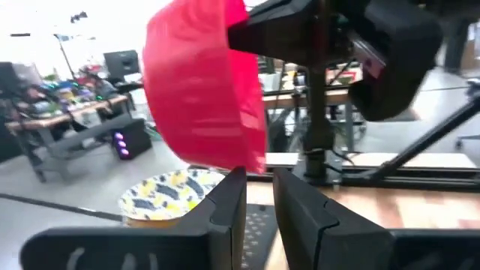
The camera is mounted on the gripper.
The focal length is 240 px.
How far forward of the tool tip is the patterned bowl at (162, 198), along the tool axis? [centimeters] ~17 centimeters
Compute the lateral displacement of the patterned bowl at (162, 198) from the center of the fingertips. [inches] Left: 4 inches
